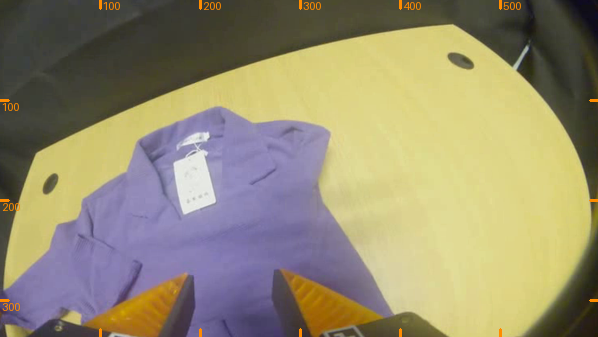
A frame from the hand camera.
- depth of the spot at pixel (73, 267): 26.3 cm
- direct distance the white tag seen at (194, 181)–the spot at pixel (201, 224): 7.9 cm
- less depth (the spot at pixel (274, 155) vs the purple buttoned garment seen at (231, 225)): the purple buttoned garment seen at (231, 225)
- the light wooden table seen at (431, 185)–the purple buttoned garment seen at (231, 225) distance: 23.7 cm
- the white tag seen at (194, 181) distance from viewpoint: 33.6 cm
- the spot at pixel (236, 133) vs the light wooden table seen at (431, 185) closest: the light wooden table seen at (431, 185)
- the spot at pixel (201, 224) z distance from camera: 28.8 cm
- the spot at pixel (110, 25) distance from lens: 33.5 cm
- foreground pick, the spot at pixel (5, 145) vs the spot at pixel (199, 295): the spot at pixel (199, 295)
